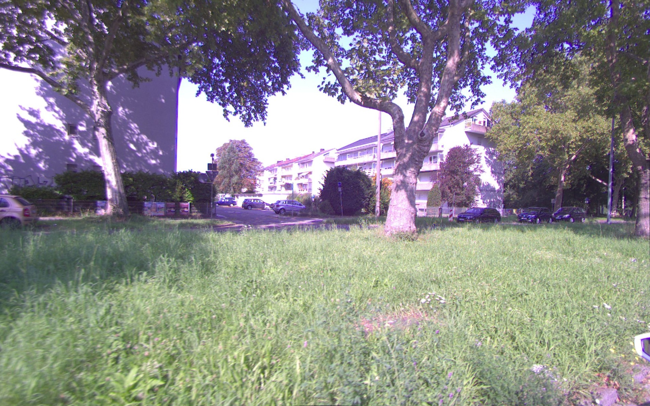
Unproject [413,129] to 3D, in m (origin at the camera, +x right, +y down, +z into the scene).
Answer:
(2.49, -2.11, 9.67)

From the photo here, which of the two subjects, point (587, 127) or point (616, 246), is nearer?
point (616, 246)

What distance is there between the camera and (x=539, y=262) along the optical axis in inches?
235

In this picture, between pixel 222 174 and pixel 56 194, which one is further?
pixel 222 174

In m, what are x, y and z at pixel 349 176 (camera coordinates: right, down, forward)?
(1.99, -2.51, 30.20)

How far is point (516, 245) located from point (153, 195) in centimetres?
2176

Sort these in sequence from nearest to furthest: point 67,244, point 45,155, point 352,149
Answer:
point 67,244 < point 45,155 < point 352,149

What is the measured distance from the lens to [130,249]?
14.8 ft

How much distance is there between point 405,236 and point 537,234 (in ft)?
16.5

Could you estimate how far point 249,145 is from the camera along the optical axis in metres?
73.1

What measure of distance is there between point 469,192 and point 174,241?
130ft

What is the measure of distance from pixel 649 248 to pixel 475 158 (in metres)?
37.1

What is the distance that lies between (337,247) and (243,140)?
71.1 m

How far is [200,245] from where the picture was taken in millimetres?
6084

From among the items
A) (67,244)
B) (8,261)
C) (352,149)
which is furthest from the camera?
(352,149)

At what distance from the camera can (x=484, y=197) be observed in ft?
169

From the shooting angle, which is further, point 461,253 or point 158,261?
point 461,253

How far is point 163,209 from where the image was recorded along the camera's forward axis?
73.9ft

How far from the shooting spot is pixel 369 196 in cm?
3186

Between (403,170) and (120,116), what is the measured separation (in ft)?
80.3

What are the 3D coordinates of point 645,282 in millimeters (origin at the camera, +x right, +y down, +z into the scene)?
(4834, 1127, 5072)

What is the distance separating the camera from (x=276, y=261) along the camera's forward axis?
18.8 feet

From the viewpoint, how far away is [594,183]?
6183 cm
